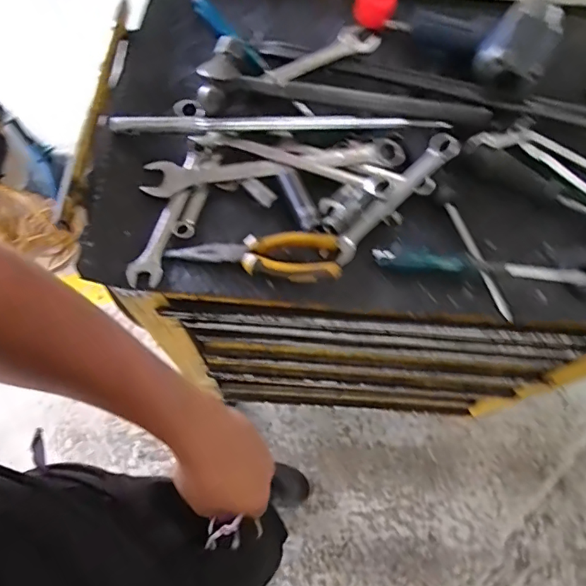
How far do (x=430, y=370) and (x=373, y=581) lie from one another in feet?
2.584

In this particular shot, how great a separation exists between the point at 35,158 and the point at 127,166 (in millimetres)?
1235

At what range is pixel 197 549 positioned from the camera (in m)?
0.465

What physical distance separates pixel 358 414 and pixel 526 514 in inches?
20.93

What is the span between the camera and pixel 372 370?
0.855 metres

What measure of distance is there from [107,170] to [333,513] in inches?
44.36

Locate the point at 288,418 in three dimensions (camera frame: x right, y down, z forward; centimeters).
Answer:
(-1.2, 36.4, 141.6)

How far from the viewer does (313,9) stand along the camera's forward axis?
0.710m

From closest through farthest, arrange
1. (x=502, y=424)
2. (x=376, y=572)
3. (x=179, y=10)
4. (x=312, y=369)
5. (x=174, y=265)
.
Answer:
(x=174, y=265)
(x=179, y=10)
(x=312, y=369)
(x=376, y=572)
(x=502, y=424)

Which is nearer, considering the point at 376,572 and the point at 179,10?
the point at 179,10

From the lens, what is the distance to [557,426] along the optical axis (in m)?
1.472

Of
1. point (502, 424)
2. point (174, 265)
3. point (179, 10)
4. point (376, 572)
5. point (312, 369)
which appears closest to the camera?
point (174, 265)

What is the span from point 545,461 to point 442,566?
0.438m

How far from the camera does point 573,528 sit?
1.341m

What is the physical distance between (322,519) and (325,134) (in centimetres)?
109.2

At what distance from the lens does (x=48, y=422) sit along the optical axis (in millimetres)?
1389

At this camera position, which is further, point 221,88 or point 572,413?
point 572,413

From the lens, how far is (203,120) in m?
0.577

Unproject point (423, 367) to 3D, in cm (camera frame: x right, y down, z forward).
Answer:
(21.6, 12.4, 80.9)

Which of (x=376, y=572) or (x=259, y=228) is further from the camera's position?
(x=376, y=572)

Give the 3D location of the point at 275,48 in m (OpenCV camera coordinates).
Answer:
(-0.024, -0.330, 0.661)

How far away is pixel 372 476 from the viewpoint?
54.12 inches

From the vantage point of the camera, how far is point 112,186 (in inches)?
21.65
